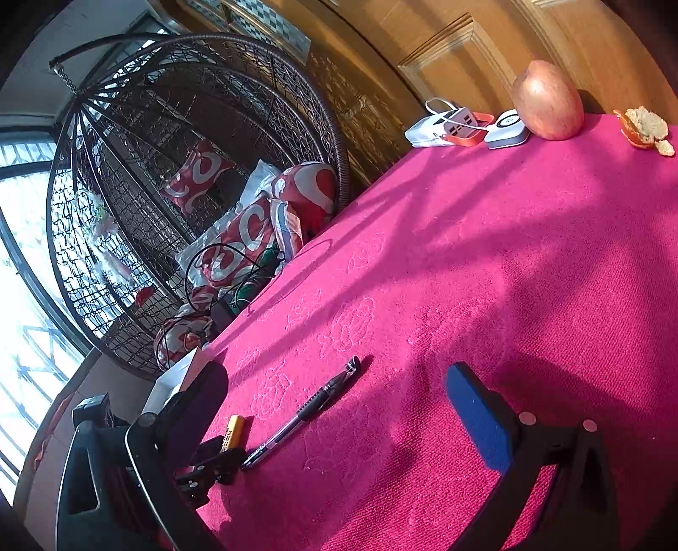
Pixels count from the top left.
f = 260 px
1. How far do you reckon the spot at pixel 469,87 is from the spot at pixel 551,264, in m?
The distance is about 0.359 m.
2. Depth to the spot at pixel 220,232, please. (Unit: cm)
Around 98.4 cm.
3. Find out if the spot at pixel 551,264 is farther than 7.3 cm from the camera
yes
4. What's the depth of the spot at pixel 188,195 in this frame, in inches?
Approximately 35.1 in.
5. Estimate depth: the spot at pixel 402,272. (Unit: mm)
That's 228 mm.
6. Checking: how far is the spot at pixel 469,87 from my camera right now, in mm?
Estimated at 286 mm.
